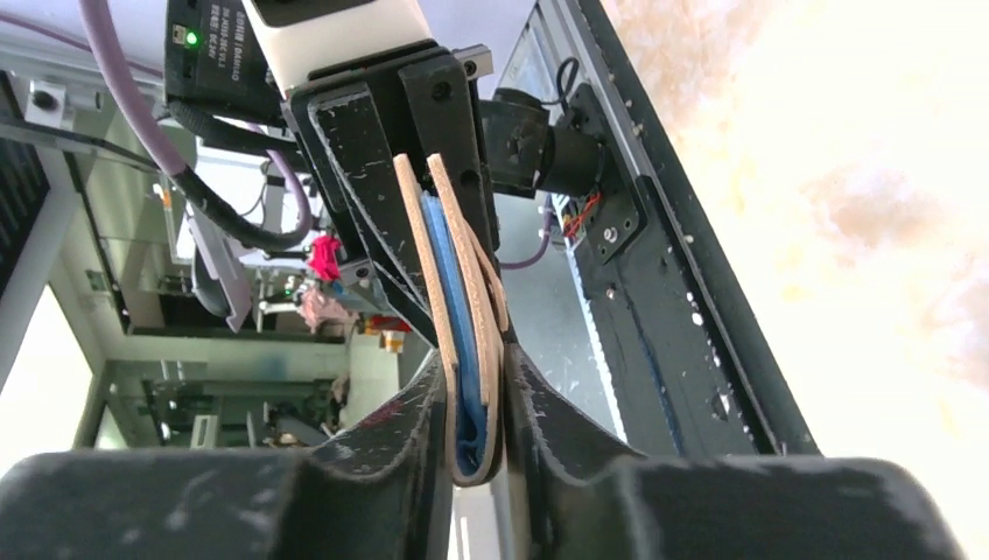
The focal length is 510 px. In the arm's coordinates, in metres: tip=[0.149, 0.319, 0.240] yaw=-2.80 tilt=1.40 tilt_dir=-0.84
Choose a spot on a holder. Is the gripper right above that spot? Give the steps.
Holder: pixel (467, 338)
Spot straight below the gripper: (916, 381)
Error right in the image ~ 0.029 m, ignoring height (the point only appears left of the landing spot because of the viewpoint)
Error up in the image ~ -0.001 m
Image right, in the arm's axes = (cos(yaw), sin(yaw)) = (cos(-2.80), sin(-2.80)) = (-0.942, -0.335)
Image up, in the arm's axes = (-sin(yaw), cos(yaw)) = (0.335, -0.942)
Move = error right * image right + error up * image up = 0.029 * (-0.942, -0.335) + (-0.001) * (0.335, -0.942) = (-0.028, -0.009) m
Goal = tip + move = (0.149, 0.319) + (-0.028, -0.009) = (0.121, 0.310) m
Distance to move = sqrt((-0.028)**2 + (-0.009)**2) = 0.029 m
Lined up (within 0.02 m)? 0.029 >= 0.02, so no
